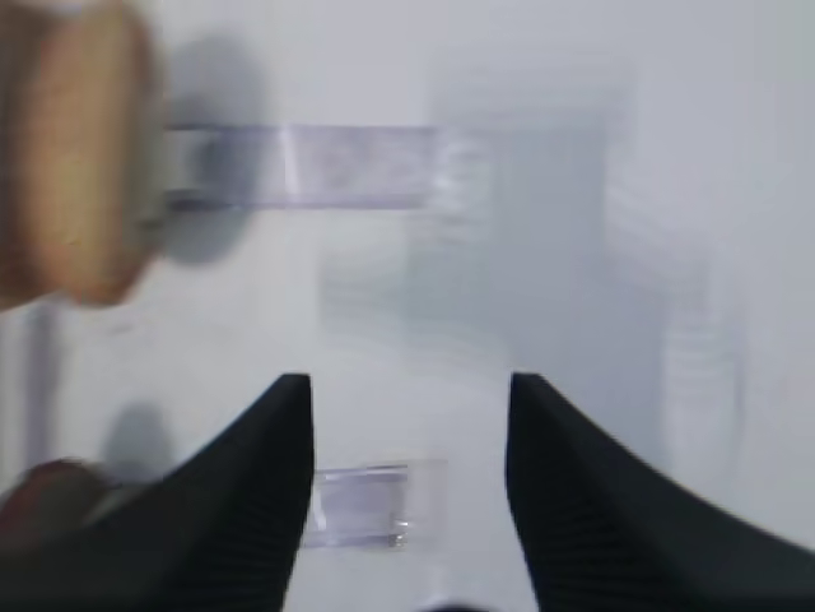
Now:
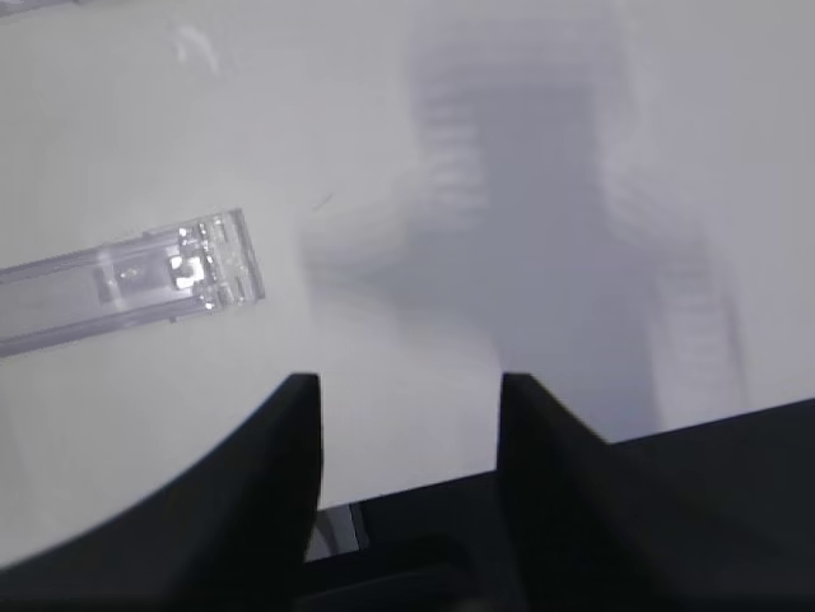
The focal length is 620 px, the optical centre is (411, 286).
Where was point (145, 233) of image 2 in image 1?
out of view
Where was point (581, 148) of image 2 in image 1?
out of view
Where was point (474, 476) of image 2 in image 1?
out of view
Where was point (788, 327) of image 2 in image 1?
out of view
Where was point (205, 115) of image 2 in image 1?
out of view
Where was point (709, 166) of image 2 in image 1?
out of view
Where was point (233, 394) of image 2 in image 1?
out of view
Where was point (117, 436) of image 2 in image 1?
out of view
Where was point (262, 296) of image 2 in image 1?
out of view
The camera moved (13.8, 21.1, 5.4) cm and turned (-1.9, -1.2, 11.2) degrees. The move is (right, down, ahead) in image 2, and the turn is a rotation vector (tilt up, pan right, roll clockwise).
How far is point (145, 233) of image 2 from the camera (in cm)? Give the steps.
Same point in image 1: out of view, so can't triangulate
Depth ≈ 24.4 cm
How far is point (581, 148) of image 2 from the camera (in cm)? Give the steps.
Same point in image 1: out of view, so can't triangulate
Depth ≈ 25.6 cm
